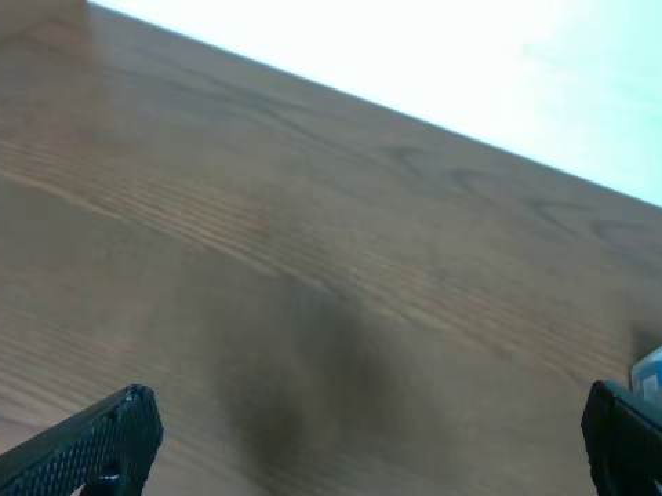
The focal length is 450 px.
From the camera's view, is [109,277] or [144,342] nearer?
[144,342]

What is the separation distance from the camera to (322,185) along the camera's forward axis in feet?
1.753

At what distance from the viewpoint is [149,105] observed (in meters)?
0.569

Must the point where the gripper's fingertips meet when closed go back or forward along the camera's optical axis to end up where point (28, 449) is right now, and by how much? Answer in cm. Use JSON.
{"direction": "back", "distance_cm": 2.5}

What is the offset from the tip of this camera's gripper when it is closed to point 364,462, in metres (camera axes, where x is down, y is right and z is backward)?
(0.134, 0.021, -0.252)

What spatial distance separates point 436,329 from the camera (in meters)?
0.434

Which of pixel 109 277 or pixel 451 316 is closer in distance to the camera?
pixel 109 277

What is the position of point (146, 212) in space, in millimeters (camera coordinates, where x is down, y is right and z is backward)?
(-35, -185, -463)

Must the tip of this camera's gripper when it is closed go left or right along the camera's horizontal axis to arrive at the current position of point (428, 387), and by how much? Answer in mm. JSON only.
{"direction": "right", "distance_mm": 82}

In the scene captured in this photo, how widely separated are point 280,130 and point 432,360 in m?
0.347

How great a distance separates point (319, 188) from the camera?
1.738 ft

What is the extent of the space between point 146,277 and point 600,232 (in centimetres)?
55.4

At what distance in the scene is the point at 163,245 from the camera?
0.441 metres

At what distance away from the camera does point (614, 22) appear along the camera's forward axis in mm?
507

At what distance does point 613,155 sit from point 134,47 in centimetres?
69.6

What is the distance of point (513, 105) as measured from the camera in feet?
2.005

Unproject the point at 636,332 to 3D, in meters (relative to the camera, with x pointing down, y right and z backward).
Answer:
(0.095, 0.343, -0.477)

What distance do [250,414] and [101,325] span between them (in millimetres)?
145

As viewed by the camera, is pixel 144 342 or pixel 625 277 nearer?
pixel 144 342

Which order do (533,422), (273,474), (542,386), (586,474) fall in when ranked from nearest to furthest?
(586,474) → (273,474) → (533,422) → (542,386)

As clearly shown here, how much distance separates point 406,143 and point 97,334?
1.434 ft

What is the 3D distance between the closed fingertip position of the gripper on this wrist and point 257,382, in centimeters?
29.5

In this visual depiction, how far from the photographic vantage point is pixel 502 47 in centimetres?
56.3

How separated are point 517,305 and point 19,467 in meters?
0.477

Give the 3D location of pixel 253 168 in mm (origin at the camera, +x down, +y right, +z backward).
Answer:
(-92, -90, -530)

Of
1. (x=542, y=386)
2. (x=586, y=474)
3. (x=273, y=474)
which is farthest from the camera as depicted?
(x=542, y=386)

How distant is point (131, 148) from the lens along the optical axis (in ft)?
1.697
